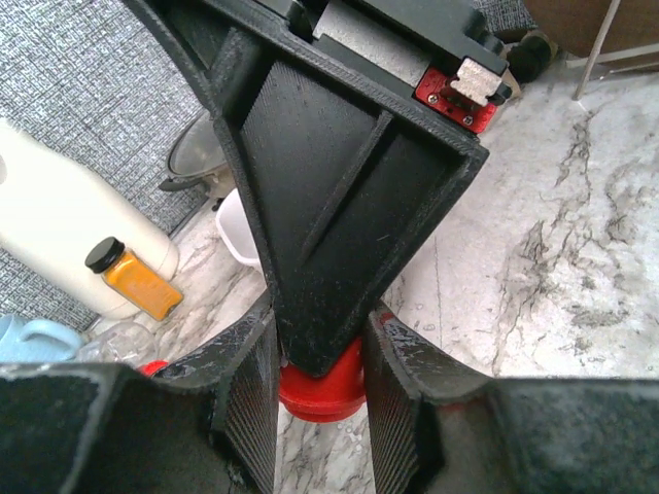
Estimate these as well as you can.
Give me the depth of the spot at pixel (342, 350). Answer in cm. About 12.4 centimetres
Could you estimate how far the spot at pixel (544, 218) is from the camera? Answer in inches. About 12.8 inches
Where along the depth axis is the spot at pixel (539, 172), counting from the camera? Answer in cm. About 35.8 centimetres
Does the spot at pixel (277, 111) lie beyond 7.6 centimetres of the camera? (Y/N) Y
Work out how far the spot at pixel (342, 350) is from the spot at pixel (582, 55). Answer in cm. About 40.9 centimetres
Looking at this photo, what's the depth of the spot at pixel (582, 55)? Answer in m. About 0.379 metres
